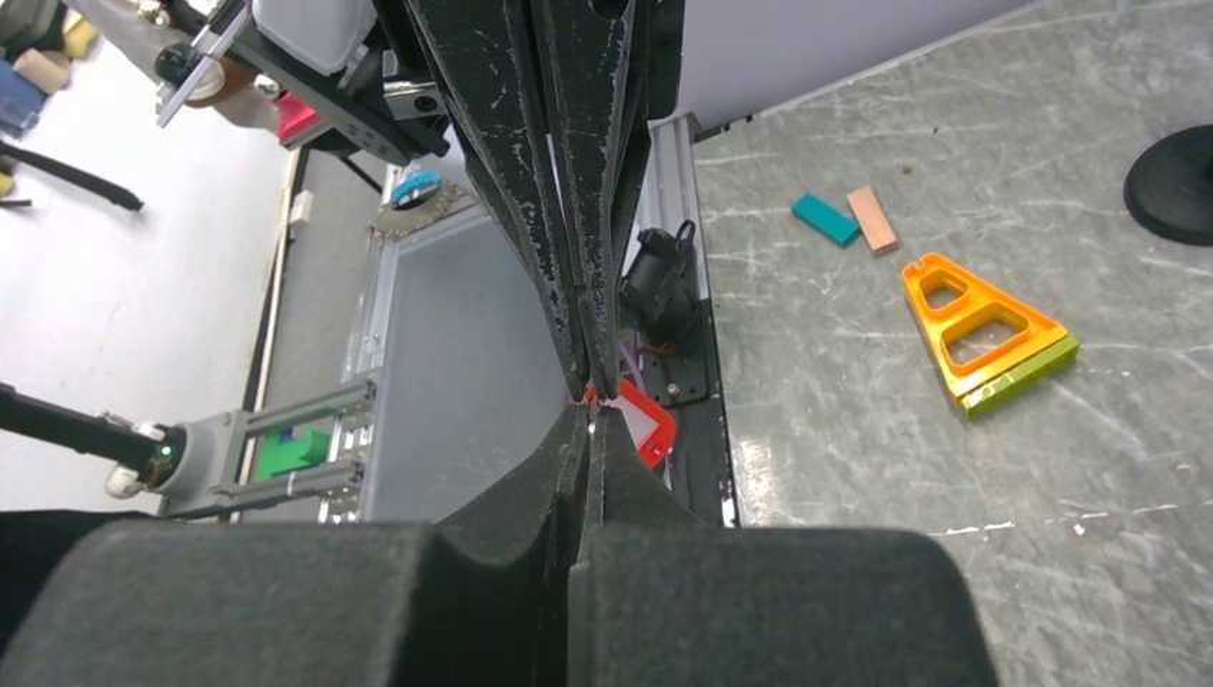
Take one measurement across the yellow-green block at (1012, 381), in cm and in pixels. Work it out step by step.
Real size: about 9.8 cm
Edges: (963, 410), (1078, 343)
Apparent size = sqrt((1078 - 963)^2 + (410 - 343)^2) = 133 px
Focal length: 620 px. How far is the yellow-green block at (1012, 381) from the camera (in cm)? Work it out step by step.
Distance from the camera = focal length * real size / apparent size = 620 * 9.8 / 133 = 45.7 cm
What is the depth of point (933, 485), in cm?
51.0
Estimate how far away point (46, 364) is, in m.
1.915
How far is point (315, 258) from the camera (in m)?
2.622
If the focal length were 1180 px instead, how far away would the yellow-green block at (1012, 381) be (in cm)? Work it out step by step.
Distance from the camera = focal length * real size / apparent size = 1180 * 9.8 / 133 = 86.9 cm
